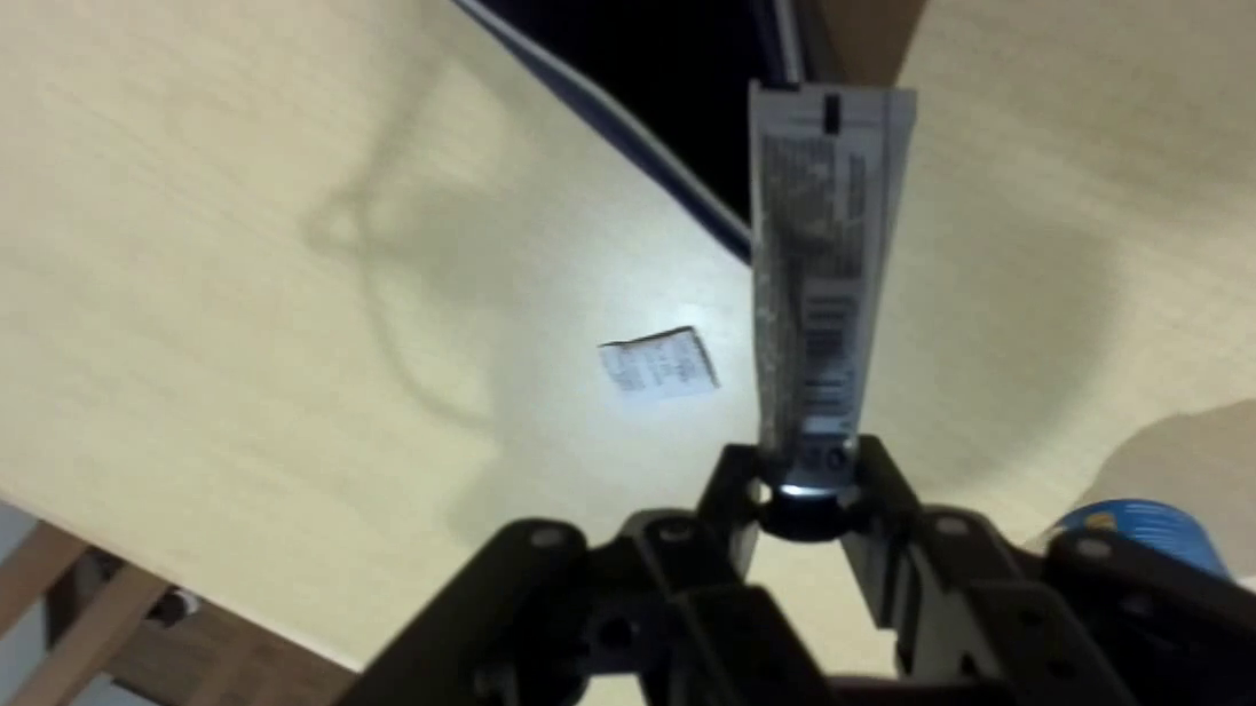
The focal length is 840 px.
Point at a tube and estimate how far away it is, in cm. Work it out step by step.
Location: (819, 263)
Opposite edges: (818, 496), (833, 85)
Size in pixels = √((833 − 818)² + (496 − 85)²) = 411 px
Real size ≈ 7.3 cm
Distance = focal length × real size / size in pixels = 840 × 7.3 / 411 = 14.9 cm
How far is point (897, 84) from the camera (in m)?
0.30
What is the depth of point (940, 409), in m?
0.37
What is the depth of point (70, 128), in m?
0.40
